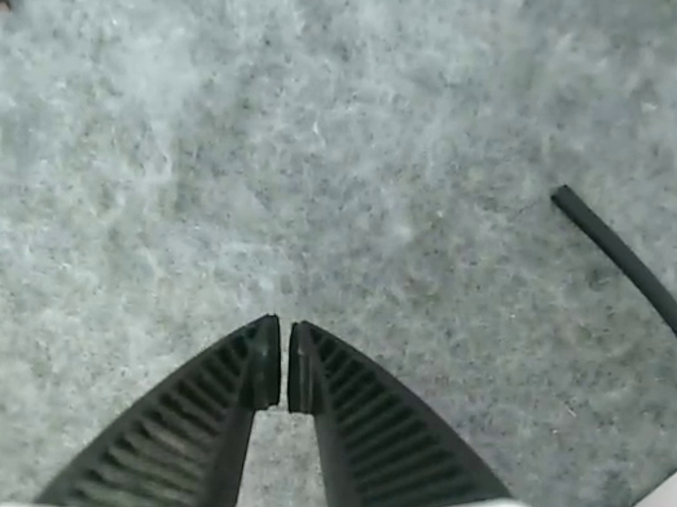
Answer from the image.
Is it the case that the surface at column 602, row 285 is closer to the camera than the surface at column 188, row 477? no
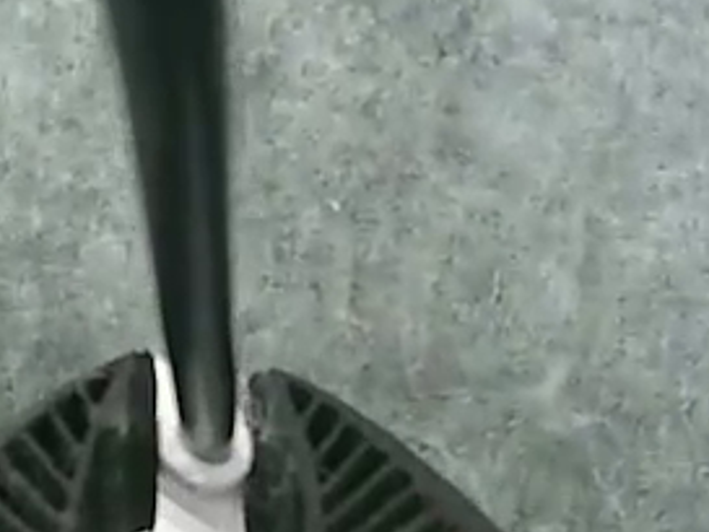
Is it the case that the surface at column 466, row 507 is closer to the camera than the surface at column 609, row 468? yes
